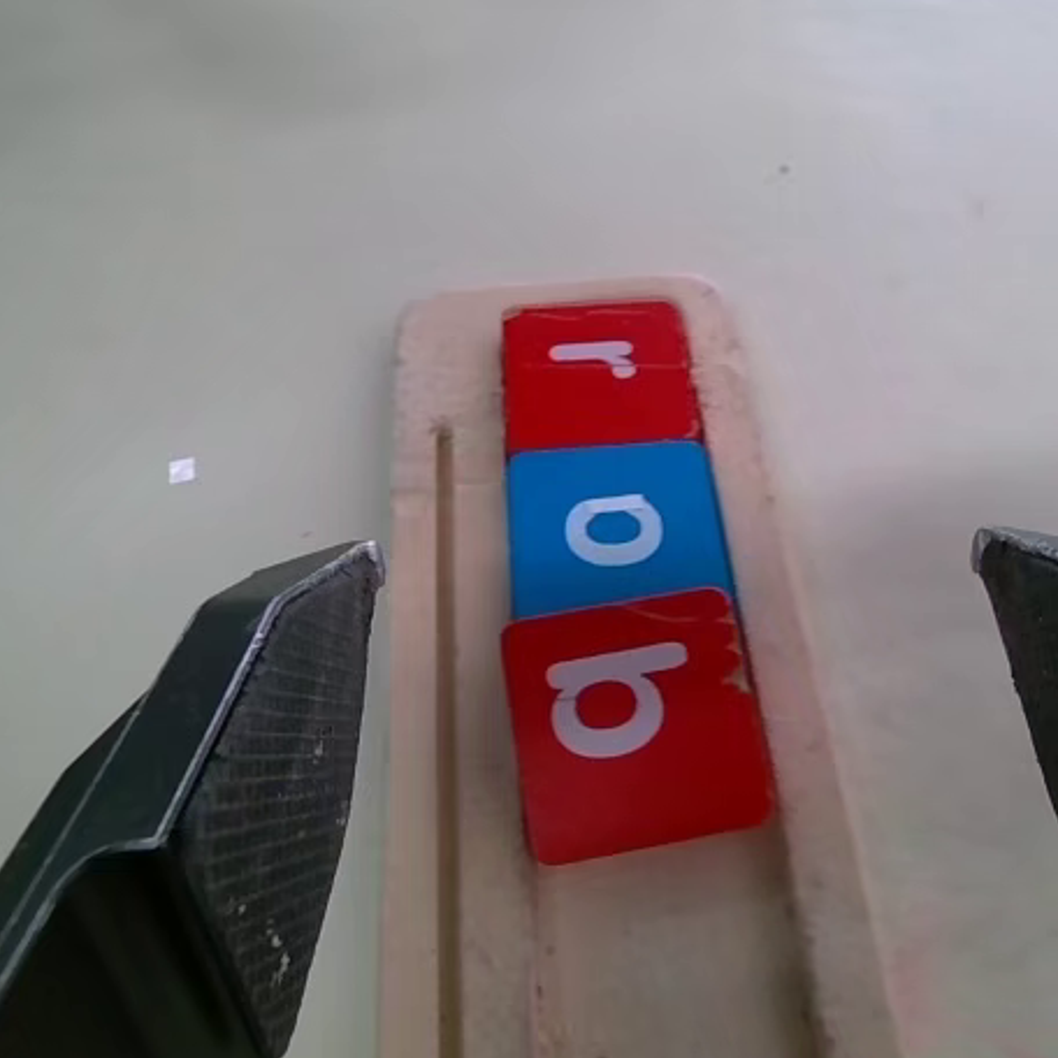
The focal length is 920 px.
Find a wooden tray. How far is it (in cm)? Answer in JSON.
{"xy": [708, 957], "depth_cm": 10.8}
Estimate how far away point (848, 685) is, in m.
0.129
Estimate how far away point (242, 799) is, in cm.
6.5
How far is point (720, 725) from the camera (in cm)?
11.5
